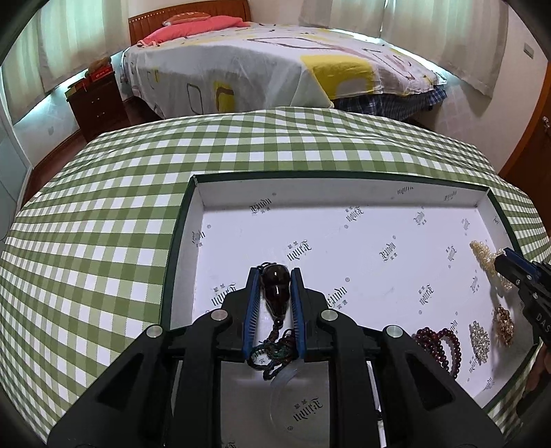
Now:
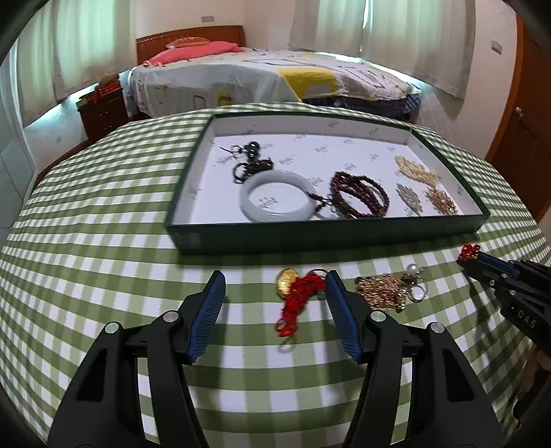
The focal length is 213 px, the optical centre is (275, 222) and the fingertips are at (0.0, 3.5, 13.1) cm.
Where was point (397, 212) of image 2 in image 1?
[464, 374]
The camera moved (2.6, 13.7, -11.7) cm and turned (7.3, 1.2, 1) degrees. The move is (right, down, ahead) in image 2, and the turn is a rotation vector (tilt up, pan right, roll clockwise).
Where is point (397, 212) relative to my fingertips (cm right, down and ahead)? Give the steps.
Match in image 1: (464, 374)
Lens distortion: too large to triangulate
Depth ≈ 19.2 cm
Right of the camera ≈ 12.4 cm
Down from the camera ≈ -1.1 cm
From the fingertips = (right, down, depth) - fingertips = (12.4, -1.1, 19.2) - (0.0, 3.5, 13.1) = (12.4, -4.6, 6.1) cm
Between the fingers? no
